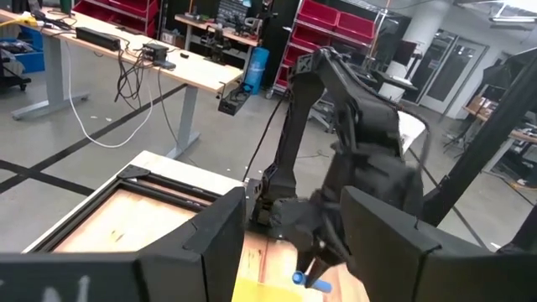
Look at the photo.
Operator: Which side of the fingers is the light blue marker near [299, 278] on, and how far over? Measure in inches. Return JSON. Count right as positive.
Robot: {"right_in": 1.2}
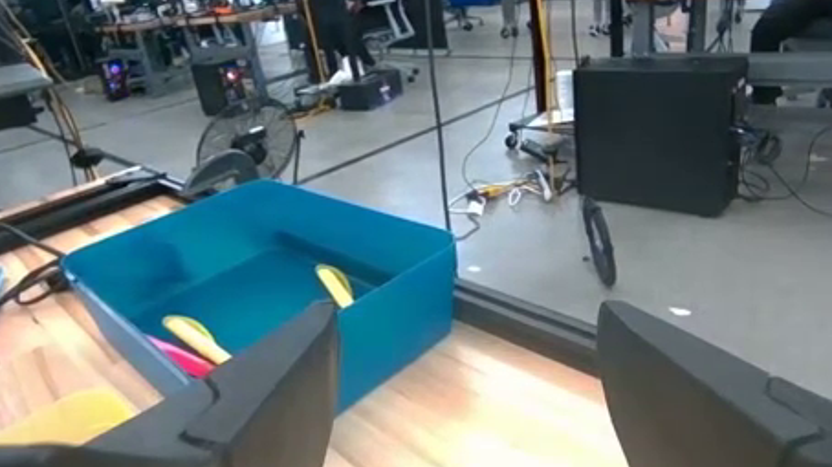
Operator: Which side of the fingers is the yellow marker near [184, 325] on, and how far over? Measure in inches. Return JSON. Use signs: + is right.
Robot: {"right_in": -7.0}
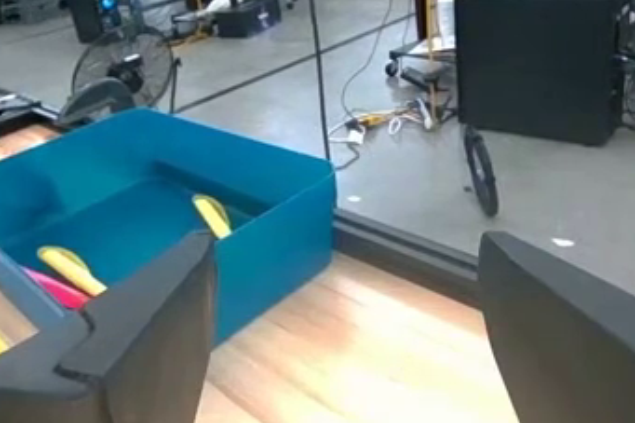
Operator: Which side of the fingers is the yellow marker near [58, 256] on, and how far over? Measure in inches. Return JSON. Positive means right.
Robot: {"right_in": -7.0}
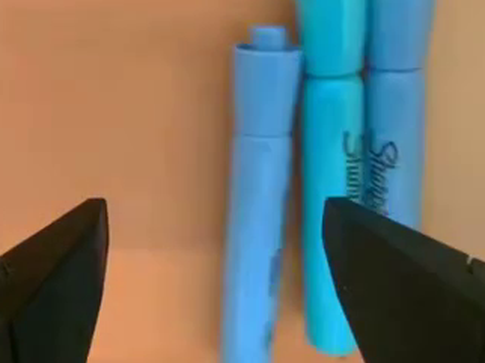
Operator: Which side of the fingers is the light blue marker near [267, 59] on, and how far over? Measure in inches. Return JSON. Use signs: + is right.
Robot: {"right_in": 0.5}
